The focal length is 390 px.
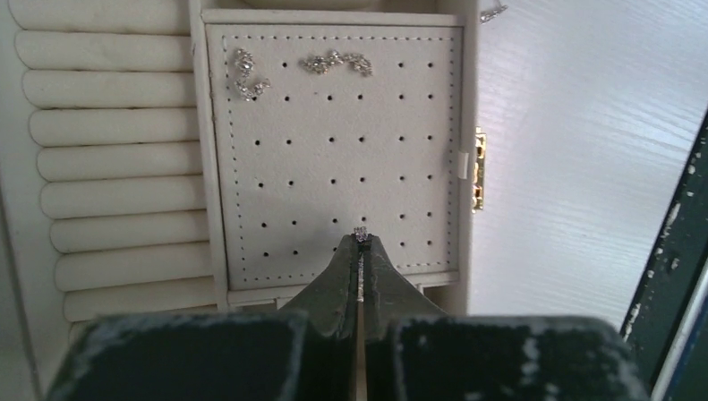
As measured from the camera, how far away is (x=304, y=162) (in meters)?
0.151

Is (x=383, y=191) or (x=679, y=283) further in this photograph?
(x=679, y=283)

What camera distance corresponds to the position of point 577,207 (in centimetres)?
25.9

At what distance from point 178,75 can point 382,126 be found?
7.9 centimetres

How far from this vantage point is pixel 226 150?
14.6cm

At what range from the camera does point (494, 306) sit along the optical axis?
0.858 feet

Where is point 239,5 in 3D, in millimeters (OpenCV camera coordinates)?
(-44, -74, 147)

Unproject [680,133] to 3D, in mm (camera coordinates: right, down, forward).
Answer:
(231, -47, 261)

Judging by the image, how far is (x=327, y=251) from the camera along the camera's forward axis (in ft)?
0.523

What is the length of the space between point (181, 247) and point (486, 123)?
0.605 feet

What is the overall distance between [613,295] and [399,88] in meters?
0.243

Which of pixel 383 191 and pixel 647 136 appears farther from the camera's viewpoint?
pixel 647 136

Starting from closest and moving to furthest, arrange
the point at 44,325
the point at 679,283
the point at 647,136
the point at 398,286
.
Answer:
the point at 398,286 < the point at 44,325 < the point at 647,136 < the point at 679,283

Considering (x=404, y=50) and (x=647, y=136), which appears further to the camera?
(x=647, y=136)

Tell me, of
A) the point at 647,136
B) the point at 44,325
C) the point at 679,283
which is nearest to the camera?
the point at 44,325

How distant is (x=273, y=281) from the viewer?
0.158 m

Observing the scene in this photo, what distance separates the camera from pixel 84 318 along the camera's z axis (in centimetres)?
15.4

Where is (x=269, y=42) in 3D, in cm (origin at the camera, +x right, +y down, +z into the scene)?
(-3.1, -5.8, 14.0)

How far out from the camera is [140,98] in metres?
0.144

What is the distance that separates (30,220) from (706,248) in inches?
16.07

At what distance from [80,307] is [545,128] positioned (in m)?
0.264

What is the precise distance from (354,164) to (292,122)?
2.9 centimetres

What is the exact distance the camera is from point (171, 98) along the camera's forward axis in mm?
145
